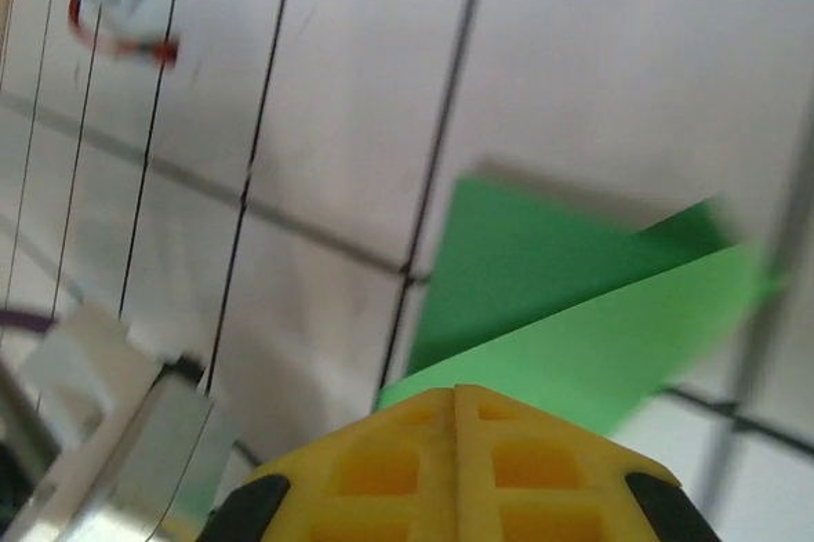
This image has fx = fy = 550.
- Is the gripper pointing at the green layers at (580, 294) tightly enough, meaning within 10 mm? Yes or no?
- no
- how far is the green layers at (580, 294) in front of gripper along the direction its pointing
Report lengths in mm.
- approx. 45 mm
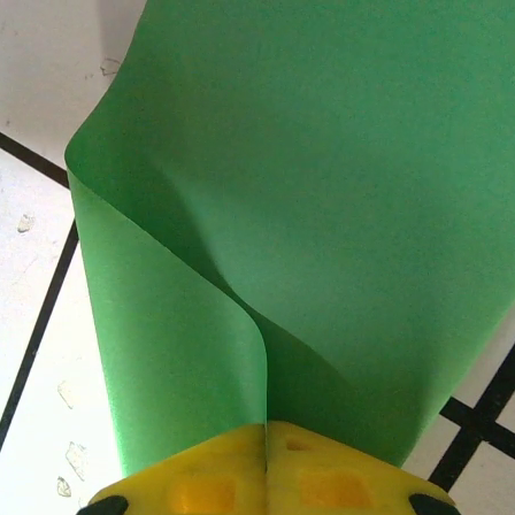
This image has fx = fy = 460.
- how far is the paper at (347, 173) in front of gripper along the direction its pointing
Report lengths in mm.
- approx. 19 mm
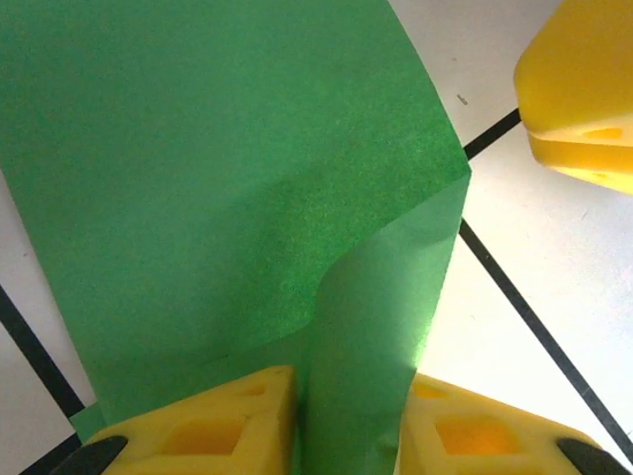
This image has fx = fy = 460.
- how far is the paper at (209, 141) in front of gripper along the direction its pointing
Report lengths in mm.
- approx. 38 mm
